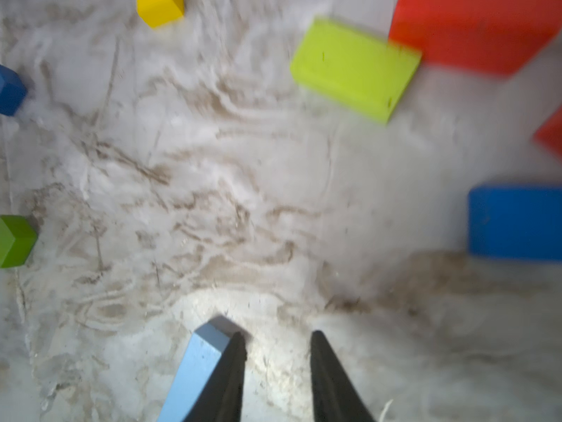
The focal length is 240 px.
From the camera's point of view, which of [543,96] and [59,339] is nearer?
[543,96]

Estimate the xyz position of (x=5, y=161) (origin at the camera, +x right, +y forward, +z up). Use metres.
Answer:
(-0.259, 0.218, 0.043)

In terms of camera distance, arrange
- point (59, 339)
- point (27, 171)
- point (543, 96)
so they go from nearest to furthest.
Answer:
point (543, 96) → point (59, 339) → point (27, 171)

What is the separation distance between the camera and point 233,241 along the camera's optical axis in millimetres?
149

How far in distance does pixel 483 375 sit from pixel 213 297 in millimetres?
144

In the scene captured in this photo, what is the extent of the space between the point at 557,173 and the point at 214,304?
0.187 metres

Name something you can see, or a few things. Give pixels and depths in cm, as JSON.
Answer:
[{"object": "light-blue brick", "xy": [197, 365], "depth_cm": 13.5}]

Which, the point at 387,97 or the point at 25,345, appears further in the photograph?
the point at 25,345

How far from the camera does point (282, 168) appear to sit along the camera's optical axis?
0.143 meters

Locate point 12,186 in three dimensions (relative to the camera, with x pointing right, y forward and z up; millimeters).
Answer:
(-246, 213, 21)

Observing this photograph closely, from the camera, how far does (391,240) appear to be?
0.125 m

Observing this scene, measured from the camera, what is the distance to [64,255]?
0.621 feet

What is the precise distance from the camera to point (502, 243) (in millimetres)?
100

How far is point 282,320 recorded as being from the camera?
13.8 centimetres

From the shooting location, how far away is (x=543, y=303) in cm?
10.7

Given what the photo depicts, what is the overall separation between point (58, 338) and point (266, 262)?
18.4 cm

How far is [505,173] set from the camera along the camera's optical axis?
0.372 ft

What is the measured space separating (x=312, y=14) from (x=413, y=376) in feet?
0.648
